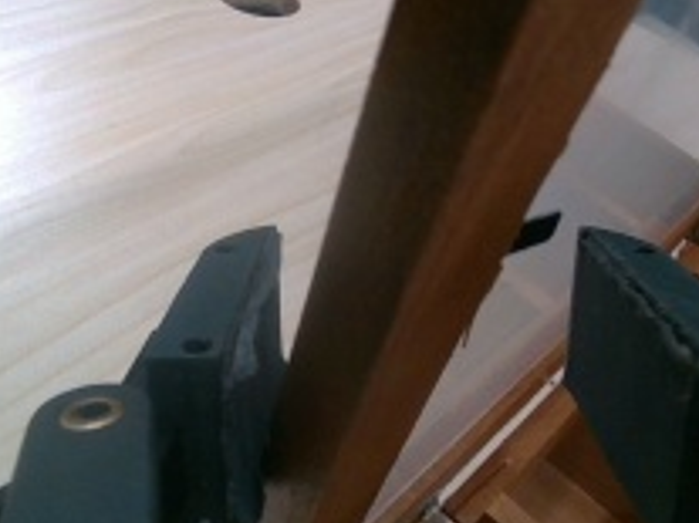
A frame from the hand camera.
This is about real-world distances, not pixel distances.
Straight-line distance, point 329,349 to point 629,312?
1.4 in

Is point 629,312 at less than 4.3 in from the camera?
Yes

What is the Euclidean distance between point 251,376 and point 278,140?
10.3 in

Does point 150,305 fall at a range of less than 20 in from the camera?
Yes

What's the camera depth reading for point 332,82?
14.9 in

